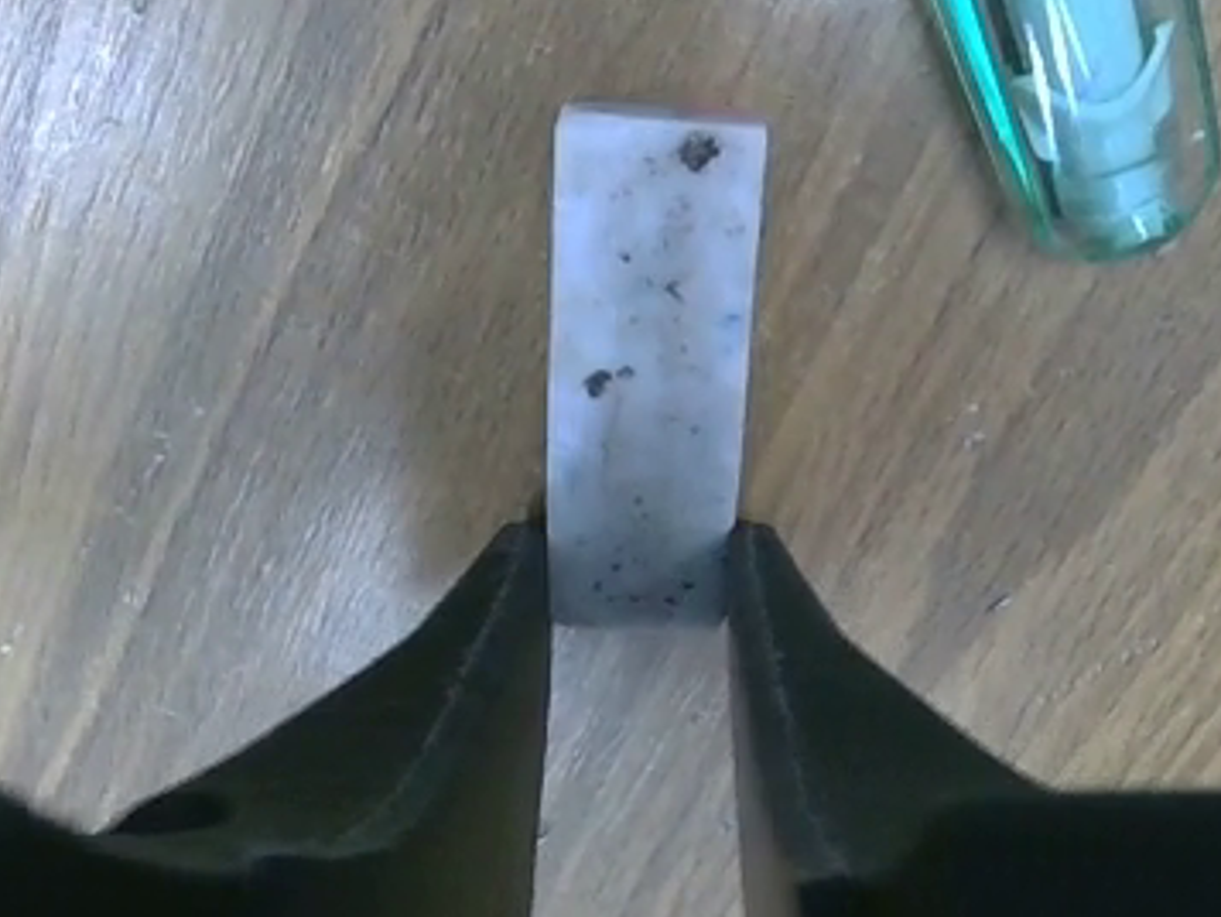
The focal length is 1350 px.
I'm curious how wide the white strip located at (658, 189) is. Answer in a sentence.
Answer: The white strip located at (658, 189) has a width of 2.0 centimeters.
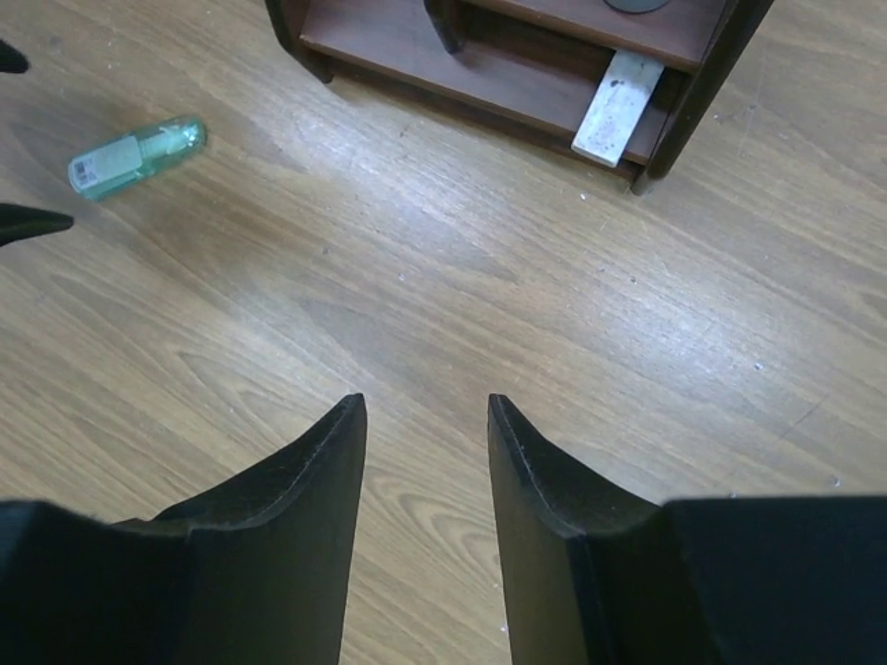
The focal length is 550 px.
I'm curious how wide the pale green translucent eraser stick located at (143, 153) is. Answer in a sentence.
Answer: The pale green translucent eraser stick located at (143, 153) has a width of 2.6 centimeters.
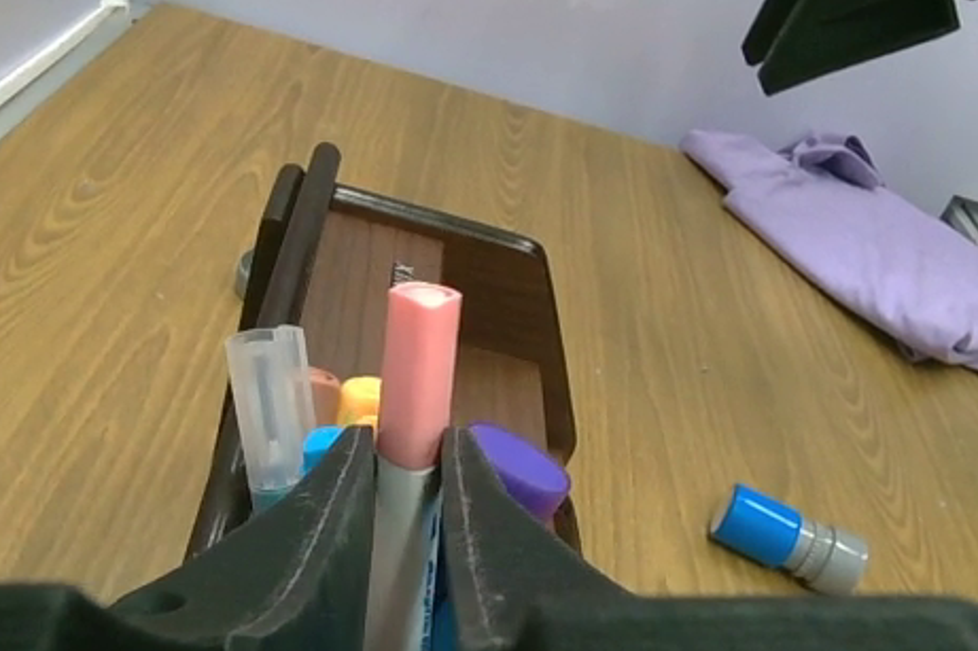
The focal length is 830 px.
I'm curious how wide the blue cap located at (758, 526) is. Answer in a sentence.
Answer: The blue cap located at (758, 526) has a width of 3.2 centimeters.
